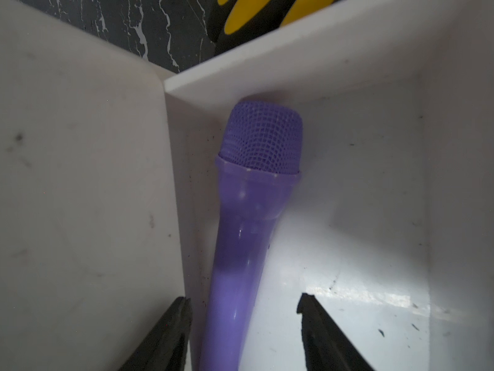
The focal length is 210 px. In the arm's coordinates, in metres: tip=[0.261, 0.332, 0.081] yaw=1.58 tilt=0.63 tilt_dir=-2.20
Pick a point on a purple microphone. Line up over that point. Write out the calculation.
Purple microphone: at (257, 161)
Where the gripper would land: (294, 252)
Gap right in the picture ≈ -0.003 m
Gap up in the picture ≈ 0.062 m
Picture right, in the arm's axes = (cos(yaw), sin(yaw)) = (cos(1.58), sin(1.58)) = (-0.009, 1.000)
Picture up, in the arm's axes = (-sin(yaw), cos(yaw)) = (-1.000, -0.009)
Move = gap right × picture right + gap up × picture up = -0.003 × (-0.009, 1.000) + 0.062 × (-1.000, -0.009) = (-0.062, -0.004) m
Goal = tip + move = (0.261, 0.332) + (-0.062, -0.004) = (0.199, 0.328) m
Length of the move = √((-0.062)² + (-0.004)²) = 0.062 m
Lined up to begin with (within 0.02 m)? 0.062 ≥ 0.02, so no
